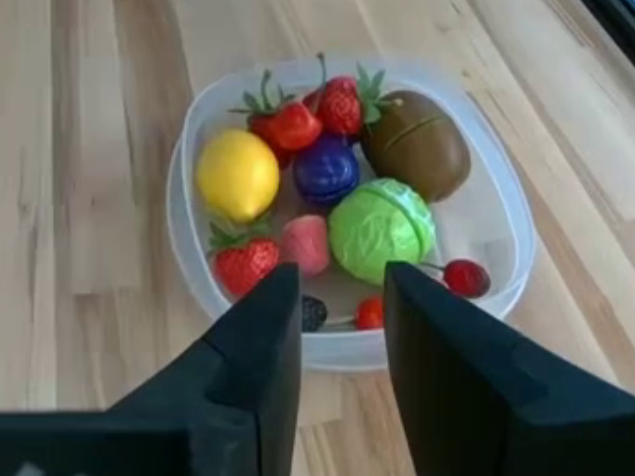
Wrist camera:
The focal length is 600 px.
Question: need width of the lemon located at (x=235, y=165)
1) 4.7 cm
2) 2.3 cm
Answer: 1) 4.7 cm

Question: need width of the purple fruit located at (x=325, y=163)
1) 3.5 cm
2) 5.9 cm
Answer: 1) 3.5 cm

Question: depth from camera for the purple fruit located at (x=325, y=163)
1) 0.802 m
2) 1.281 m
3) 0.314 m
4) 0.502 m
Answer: 3) 0.314 m

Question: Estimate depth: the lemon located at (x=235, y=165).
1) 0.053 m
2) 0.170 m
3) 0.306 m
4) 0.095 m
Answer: 3) 0.306 m

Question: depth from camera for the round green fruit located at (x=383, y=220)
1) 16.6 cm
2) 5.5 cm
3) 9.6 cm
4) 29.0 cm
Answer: 4) 29.0 cm

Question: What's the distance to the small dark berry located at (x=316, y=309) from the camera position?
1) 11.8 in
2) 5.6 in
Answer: 1) 11.8 in

